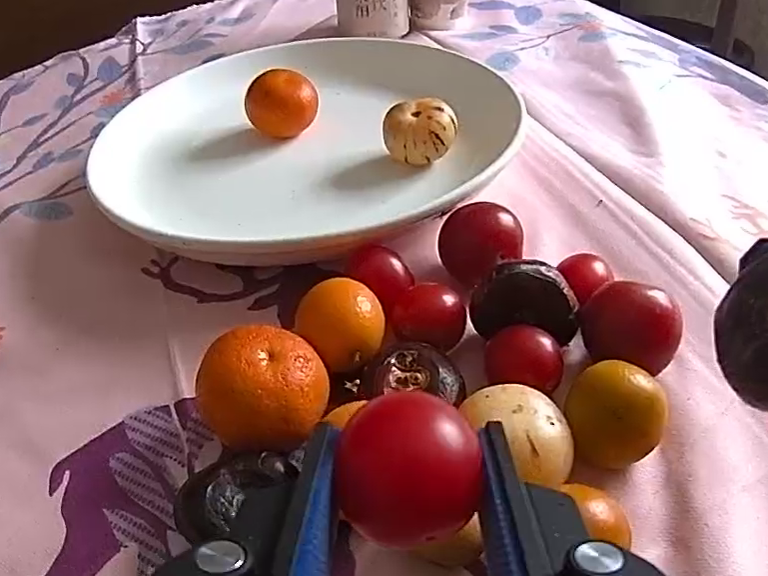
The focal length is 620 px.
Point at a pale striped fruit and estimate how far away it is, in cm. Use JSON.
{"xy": [417, 133], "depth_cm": 31.9}
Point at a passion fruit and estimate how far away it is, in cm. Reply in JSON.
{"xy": [765, 333], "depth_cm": 11.0}
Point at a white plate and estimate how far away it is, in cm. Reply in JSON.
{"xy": [176, 193], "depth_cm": 33.0}
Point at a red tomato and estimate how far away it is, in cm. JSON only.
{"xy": [407, 468], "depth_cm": 10.2}
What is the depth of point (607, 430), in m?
0.190
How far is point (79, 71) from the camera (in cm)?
50.0
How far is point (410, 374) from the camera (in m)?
0.218
